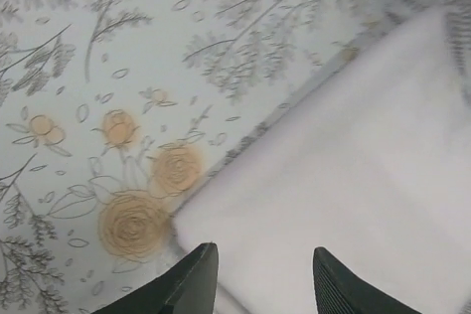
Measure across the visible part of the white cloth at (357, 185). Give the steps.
True size ≈ 17.8 cm
Edge pixels: (295, 108), (459, 311)
Size in the image = √((459 - 295)² + (311 - 108)²) = 261 px
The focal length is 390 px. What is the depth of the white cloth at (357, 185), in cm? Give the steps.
Distance from the camera = focal length · true size / size in the image = 390 · 17.8 / 261 = 26.6 cm
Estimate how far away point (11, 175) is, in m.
0.198
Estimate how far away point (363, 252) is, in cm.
26.0
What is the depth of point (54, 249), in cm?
20.8
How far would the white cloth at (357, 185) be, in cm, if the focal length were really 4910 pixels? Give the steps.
Distance from the camera = focal length · true size / size in the image = 4910 · 17.8 / 261 = 334.9 cm
